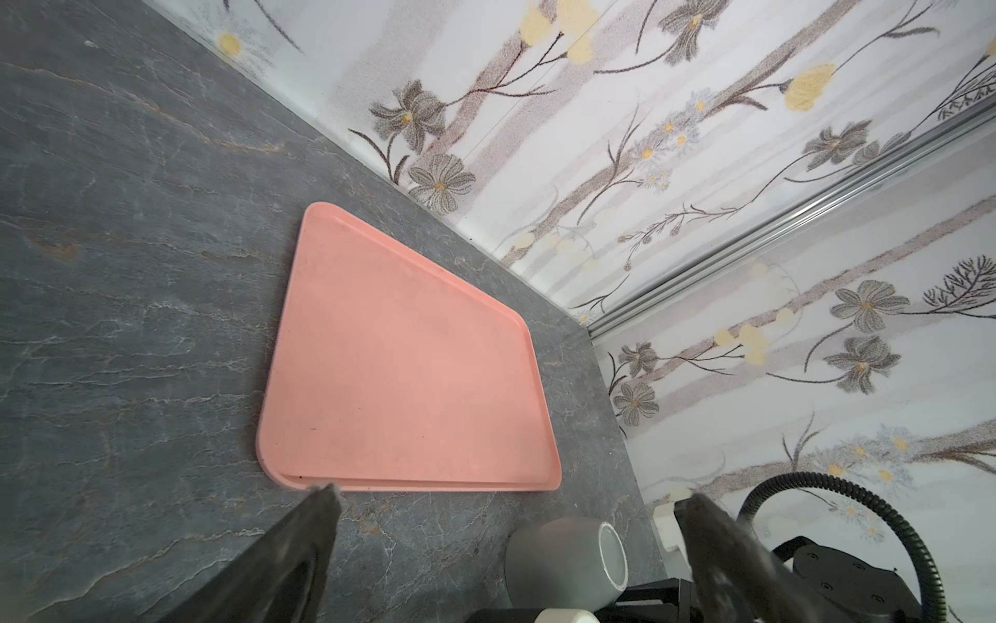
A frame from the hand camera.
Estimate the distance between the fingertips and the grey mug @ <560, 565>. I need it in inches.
around 11.6 inches

